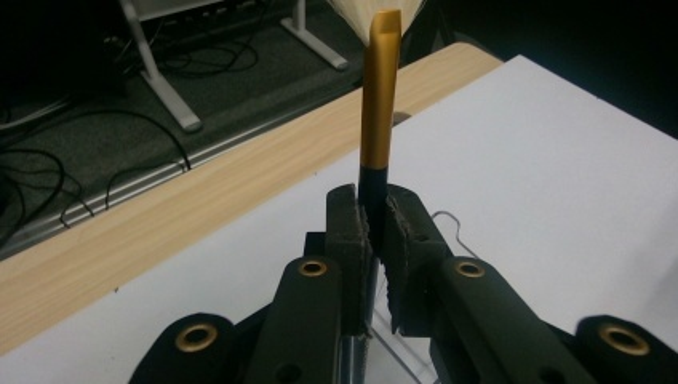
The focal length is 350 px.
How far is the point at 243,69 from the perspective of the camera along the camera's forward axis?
5.093 feet

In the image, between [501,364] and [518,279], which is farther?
[518,279]

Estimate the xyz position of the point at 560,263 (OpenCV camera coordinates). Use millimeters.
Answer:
(203, 65, 316)

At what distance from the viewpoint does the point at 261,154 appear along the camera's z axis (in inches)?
15.73

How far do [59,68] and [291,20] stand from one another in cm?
103.6

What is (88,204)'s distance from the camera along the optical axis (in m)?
1.09

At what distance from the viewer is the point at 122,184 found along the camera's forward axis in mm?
1151

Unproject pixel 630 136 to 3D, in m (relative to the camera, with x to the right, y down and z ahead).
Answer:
(0.367, -0.070, 0.433)

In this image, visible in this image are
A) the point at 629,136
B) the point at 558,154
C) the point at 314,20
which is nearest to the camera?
the point at 558,154

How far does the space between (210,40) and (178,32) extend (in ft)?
0.55

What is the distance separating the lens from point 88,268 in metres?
0.30

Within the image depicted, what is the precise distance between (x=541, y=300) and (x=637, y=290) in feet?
0.30

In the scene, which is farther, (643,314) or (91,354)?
(643,314)

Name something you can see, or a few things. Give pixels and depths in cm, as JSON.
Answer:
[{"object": "makeup brush", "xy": [376, 112], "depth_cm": 8.9}, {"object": "wooden strip", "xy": [160, 232], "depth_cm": 33.0}]

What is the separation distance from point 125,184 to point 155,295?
1052 mm

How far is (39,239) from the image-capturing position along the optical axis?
101.7 cm

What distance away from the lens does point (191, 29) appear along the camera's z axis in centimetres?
170.1

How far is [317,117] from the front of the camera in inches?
17.47
